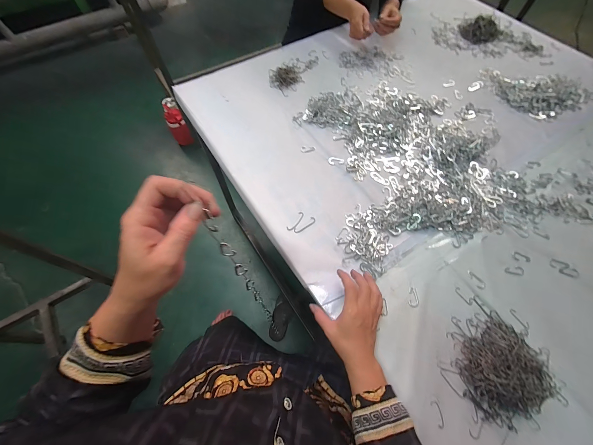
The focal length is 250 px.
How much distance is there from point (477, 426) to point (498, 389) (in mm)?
67

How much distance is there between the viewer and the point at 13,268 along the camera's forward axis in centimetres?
137.9

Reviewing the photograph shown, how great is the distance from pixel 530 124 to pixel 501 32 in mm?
471

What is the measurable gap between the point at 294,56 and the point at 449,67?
1.651 feet

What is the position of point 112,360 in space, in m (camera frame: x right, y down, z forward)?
(-0.174, 0.131, 0.241)

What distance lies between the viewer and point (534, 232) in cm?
55.0

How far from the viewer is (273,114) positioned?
72.3cm

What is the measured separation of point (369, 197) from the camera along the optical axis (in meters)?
0.584

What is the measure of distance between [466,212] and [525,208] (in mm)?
155

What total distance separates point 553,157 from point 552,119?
0.149 metres

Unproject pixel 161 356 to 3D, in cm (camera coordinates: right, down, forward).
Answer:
(-55.5, 55.1, 104.8)

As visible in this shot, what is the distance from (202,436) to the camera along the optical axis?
0.236m

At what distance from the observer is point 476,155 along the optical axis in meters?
0.638

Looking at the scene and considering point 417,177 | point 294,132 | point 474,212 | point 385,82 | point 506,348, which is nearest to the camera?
point 506,348

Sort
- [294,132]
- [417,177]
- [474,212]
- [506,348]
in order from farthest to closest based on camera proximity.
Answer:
[294,132] → [417,177] → [474,212] → [506,348]

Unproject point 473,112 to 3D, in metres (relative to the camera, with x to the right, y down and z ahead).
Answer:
(0.499, -0.311, 0.718)

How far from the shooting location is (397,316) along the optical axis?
1.523 feet

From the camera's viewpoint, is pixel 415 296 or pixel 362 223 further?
pixel 362 223

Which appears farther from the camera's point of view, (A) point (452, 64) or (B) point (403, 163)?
(A) point (452, 64)

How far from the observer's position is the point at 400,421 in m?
0.340

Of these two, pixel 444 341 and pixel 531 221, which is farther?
pixel 531 221

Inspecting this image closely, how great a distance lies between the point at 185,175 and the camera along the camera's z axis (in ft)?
5.140

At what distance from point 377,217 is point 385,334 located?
23.1 centimetres
